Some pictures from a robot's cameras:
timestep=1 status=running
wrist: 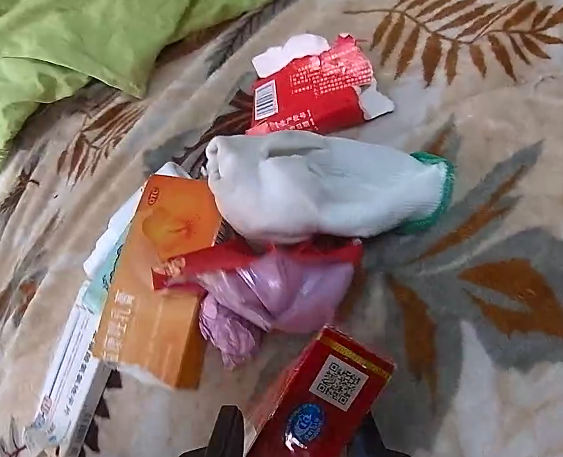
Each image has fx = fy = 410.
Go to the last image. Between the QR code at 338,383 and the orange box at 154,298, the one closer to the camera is the QR code.
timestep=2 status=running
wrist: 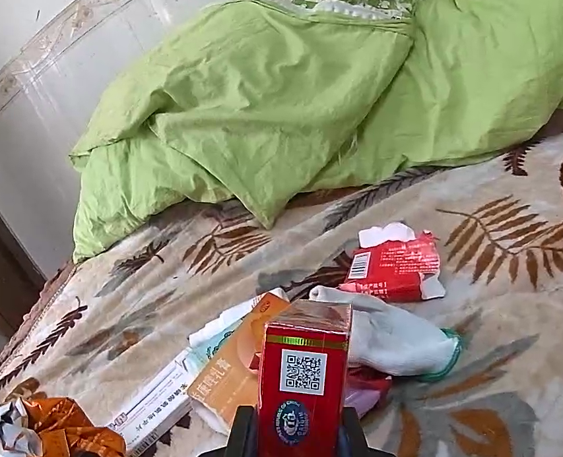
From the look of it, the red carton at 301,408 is 100mm from the camera.
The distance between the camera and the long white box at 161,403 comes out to 293mm.
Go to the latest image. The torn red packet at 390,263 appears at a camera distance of 347mm.
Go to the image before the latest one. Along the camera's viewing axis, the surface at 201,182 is 201mm out.
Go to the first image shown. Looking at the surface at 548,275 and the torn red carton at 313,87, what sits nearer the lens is the surface at 548,275.
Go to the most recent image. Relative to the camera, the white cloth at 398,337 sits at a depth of 233mm.
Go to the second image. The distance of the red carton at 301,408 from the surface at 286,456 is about 15mm.
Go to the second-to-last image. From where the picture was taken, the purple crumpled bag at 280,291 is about 147mm away.
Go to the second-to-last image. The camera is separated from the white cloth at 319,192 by 154mm.
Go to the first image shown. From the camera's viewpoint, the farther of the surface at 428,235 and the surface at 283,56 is the surface at 283,56.
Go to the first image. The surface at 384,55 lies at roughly 252mm from the camera.
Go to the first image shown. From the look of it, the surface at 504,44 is 208mm from the camera.
